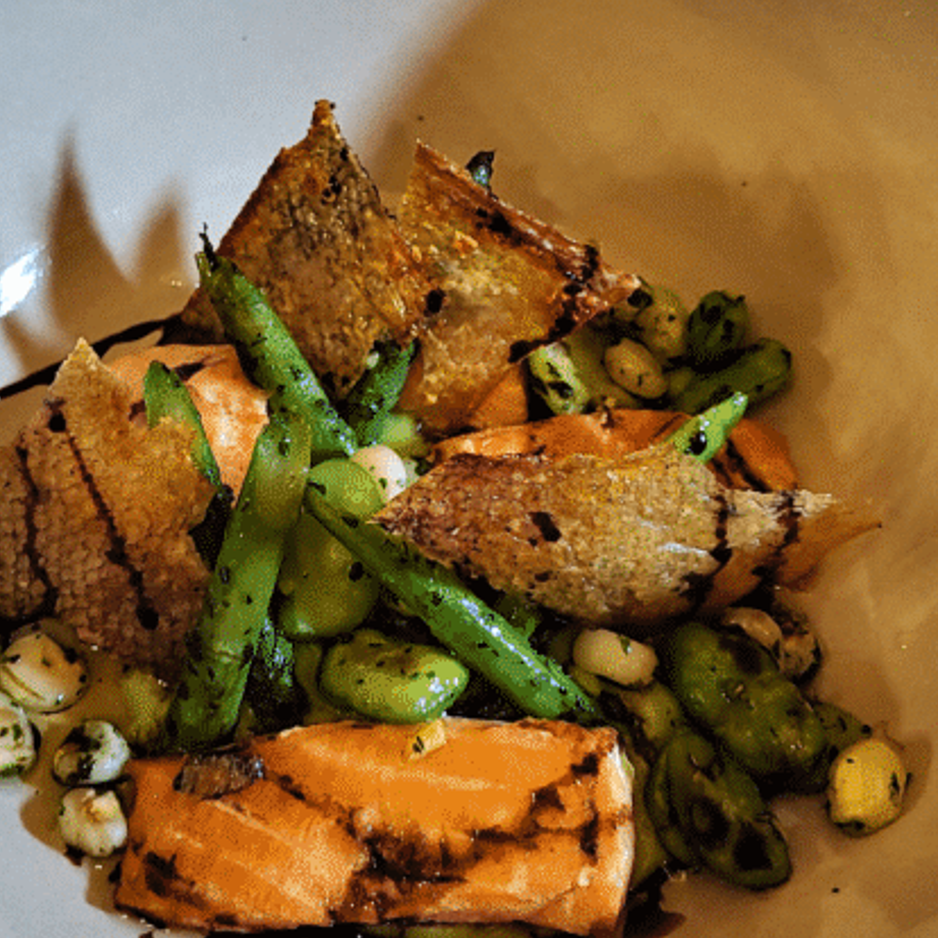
Question: What's the camera depth reading for the grilled salmon fillet at pixel (386, 830)?
Answer: approx. 34.1 cm

Question: Quick question, how long is the grilled salmon fillet at pixel (386, 830)?
Answer: approx. 7.8 cm

